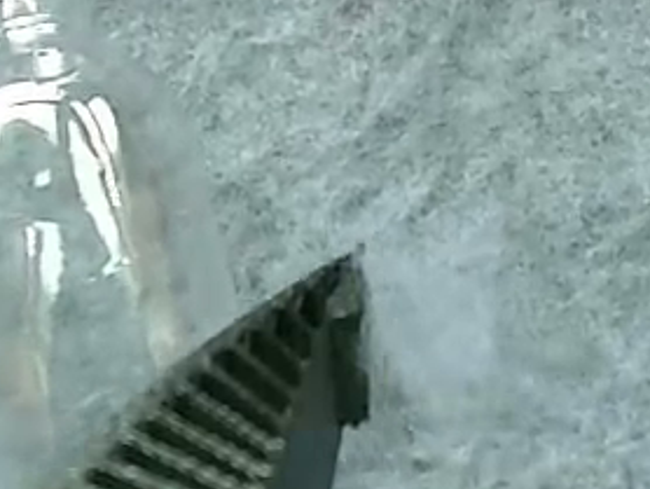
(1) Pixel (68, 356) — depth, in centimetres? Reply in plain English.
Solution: Pixel (68, 356) appears at a camera distance of 17.3 centimetres.
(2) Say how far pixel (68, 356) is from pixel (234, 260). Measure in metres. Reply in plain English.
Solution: Pixel (68, 356) and pixel (234, 260) are 0.029 metres apart.
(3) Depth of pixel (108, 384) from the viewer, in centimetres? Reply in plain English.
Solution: Pixel (108, 384) sits 17.1 centimetres from the camera.
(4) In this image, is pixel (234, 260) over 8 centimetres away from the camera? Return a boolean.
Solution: true
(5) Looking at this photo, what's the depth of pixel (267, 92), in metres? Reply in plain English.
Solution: From the lens, pixel (267, 92) is about 0.182 metres away.
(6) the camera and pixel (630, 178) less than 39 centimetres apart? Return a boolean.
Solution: true
